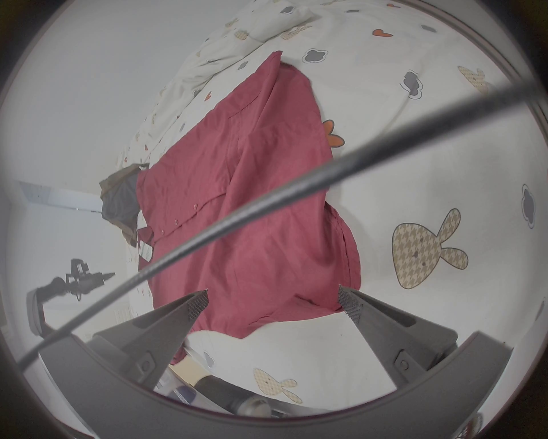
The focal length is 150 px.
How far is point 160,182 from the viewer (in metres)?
0.359

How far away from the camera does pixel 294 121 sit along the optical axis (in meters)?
0.164

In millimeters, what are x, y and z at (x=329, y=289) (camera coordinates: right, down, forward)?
(52, 65, 125)

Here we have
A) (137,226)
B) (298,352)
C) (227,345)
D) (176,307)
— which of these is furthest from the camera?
(137,226)

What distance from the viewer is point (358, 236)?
0.126m

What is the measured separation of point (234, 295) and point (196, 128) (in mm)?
363

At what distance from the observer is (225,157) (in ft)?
0.768

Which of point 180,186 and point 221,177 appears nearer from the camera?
point 221,177

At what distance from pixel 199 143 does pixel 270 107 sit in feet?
0.641

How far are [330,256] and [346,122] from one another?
0.480 ft

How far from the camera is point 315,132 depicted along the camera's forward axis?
0.149m

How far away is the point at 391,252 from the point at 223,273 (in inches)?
8.00

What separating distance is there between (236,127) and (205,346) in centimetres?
43.0

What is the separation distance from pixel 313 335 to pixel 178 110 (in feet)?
2.546

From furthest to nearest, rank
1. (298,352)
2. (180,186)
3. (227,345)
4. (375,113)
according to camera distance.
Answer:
1. (180,186)
2. (227,345)
3. (298,352)
4. (375,113)

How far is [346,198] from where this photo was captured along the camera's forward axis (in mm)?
135

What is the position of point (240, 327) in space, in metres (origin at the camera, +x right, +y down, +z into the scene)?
(-0.047, 0.152, 0.177)

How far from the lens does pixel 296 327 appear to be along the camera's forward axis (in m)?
0.146

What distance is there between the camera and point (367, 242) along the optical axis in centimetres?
12.2

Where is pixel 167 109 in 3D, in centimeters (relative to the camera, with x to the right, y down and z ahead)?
(-45.3, -46.8, 44.9)

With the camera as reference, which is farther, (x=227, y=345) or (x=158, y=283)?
(x=158, y=283)

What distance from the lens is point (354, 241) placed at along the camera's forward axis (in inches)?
4.66

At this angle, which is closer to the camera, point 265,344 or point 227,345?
point 265,344
